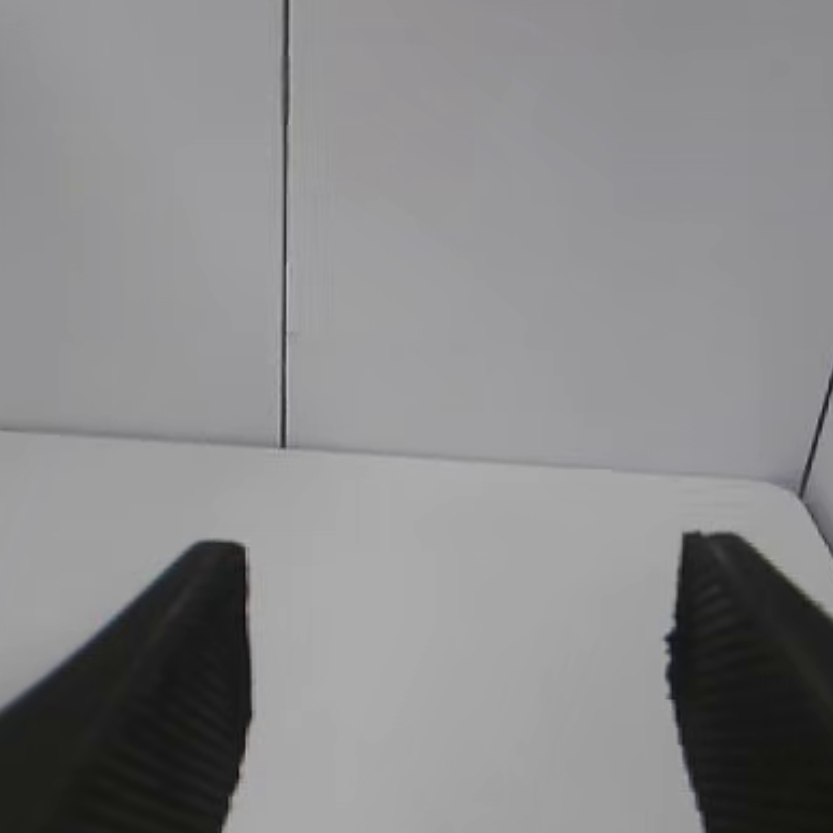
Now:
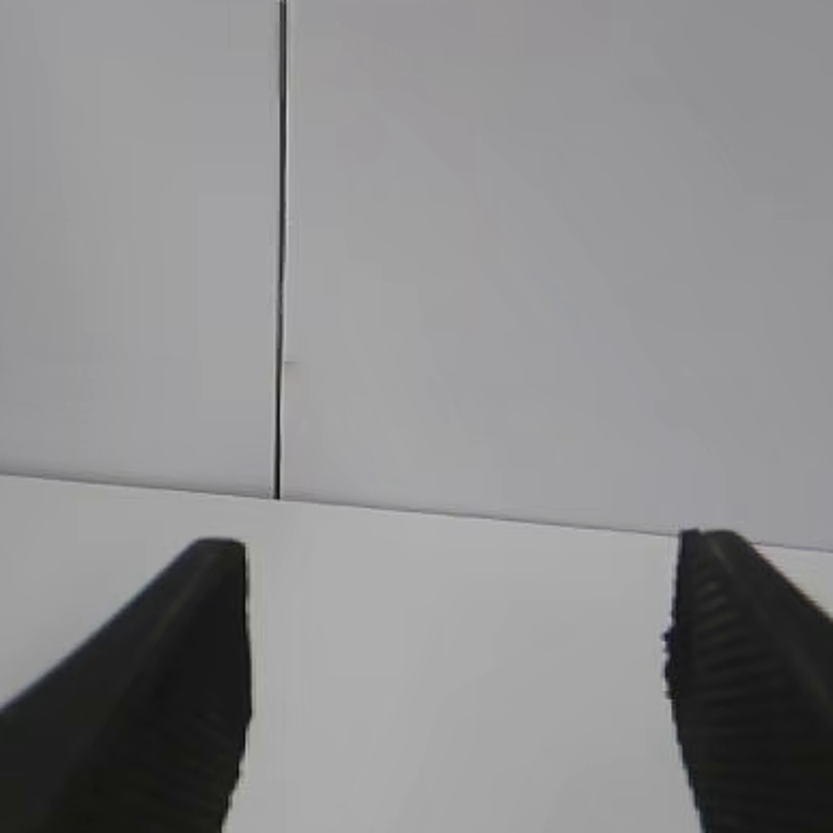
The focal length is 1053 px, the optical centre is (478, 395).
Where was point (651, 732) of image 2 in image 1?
[585, 595]
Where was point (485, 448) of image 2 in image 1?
[450, 398]
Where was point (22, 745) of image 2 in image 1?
on the gripper
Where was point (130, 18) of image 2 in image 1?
[169, 61]
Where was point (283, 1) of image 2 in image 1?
[285, 45]
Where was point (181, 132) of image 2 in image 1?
[207, 147]
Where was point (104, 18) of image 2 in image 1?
[149, 61]
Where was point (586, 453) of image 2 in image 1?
[531, 399]
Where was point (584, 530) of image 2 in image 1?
[532, 466]
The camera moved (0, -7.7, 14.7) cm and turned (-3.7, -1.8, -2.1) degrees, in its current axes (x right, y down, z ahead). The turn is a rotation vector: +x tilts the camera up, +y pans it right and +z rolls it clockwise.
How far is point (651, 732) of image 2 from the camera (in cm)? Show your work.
Same point in image 1: (585, 595)
Lens distortion: small
Without the rotation = (585, 595) rotated by (3.7, 1.8, 2.1) degrees = (611, 530)
Parallax in y = 530 − 732 = -202 px
Pixels from centre = 530 − 395 = 135 px
Depth = (focal length × move down − pixels from centre × move ahead) ÷ parallax = (1053 × (-7.7) − 135 × 14.7) ÷ (-202) = (-8108.1 − 1984.5) ÷ (-202) = -10092.6 ÷ (-202) = 50.0 cm
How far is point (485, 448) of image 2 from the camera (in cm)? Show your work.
Same point in image 1: (450, 398)
Lens distortion: small
Without the rotation = (450, 398) rotated by (3.7, 1.8, 2.1) degrees = (484, 330)
Parallax in y = 330 − 448 = -118 px
Pixels from centre = 330 − 395 = -65 px
Depth = (focal length × move down − pixels from centre × move ahead) ÷ parallax = (1053 × (-7.7) − (-65) × 14.7) ÷ (-118) = (-8108.1 − (-955.5)) ÷ (-118) = -7152.6 ÷ (-118) = 60.6 cm
